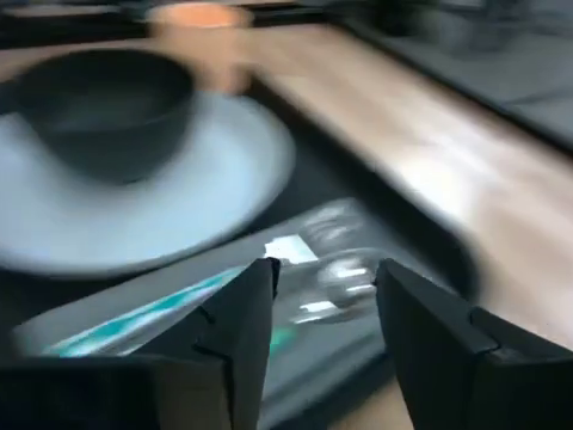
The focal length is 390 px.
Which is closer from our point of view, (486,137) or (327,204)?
(327,204)

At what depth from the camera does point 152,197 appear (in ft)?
1.06

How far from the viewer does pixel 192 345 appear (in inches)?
2.41

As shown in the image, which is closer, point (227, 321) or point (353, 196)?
point (227, 321)

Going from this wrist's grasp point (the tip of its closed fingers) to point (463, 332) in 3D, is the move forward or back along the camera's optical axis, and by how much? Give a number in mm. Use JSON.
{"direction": "back", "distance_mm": 43}

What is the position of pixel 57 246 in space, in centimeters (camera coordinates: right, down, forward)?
(-15.9, 2.2, 27.3)

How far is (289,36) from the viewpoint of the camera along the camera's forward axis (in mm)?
671

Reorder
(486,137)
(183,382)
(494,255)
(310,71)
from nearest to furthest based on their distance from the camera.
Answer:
(183,382) < (494,255) < (486,137) < (310,71)

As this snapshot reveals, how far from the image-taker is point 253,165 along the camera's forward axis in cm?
35.2

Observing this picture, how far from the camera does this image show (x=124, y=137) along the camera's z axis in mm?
264

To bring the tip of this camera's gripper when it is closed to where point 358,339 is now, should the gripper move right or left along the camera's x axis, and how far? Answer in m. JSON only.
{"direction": "right", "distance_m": 0.033}

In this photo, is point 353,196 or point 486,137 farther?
point 486,137

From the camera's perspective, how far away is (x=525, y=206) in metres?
0.37

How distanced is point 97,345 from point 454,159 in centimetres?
37.6

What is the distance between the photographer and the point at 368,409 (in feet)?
0.71

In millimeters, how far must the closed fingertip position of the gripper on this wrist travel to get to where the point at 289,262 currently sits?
182

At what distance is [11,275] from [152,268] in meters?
0.09

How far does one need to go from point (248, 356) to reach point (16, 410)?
1.65 inches

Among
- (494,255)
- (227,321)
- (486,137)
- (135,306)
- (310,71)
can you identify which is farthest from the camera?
(310,71)

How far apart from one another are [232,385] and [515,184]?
1.367 feet

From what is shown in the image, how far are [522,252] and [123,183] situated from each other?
0.34 m

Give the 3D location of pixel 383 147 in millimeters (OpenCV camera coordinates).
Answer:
(107, -74, 424)

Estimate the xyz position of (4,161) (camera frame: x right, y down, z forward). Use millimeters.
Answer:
(-241, -45, 335)

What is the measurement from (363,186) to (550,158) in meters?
0.25

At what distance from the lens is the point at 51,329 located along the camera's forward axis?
0.778 ft

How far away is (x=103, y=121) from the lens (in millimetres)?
347

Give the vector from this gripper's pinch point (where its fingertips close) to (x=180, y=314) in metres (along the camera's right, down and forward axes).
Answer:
(-0.080, 0.044, 0.137)
